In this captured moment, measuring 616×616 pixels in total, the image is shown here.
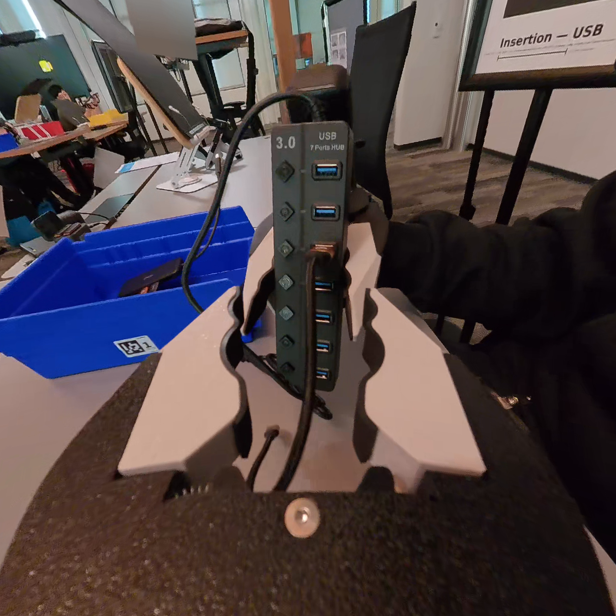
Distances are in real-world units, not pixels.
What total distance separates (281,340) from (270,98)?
0.479ft

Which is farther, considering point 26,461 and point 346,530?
point 26,461

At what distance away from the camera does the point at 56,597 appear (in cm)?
4.1

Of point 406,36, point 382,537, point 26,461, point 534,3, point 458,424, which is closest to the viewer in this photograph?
point 382,537

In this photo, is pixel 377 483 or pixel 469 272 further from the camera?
pixel 469 272

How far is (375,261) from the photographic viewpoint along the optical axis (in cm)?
18.9

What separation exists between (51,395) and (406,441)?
1.418ft

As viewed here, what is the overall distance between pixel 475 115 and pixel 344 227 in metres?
4.15

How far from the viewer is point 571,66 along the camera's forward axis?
0.44 metres

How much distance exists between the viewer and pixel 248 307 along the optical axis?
7.04 inches

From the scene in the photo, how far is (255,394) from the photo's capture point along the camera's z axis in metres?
0.30

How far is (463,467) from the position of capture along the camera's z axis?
0.199 ft

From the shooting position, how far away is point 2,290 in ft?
1.10

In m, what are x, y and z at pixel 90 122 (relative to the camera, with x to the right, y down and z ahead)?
(-2.827, -2.382, 3.826)

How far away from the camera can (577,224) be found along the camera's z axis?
30.6cm

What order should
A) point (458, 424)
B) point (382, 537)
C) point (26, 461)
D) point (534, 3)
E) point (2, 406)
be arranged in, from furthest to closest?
1. point (534, 3)
2. point (2, 406)
3. point (26, 461)
4. point (458, 424)
5. point (382, 537)

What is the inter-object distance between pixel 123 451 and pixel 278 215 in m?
0.15

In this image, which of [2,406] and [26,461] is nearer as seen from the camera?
[26,461]

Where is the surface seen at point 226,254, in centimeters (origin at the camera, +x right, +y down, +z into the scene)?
(-13.7, -8.7, 48.6)

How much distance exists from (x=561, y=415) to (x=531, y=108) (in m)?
0.54

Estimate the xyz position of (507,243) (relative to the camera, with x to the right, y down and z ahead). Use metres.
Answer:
(0.217, -0.068, 0.319)

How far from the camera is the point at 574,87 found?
446 mm

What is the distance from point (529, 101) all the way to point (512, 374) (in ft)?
11.14
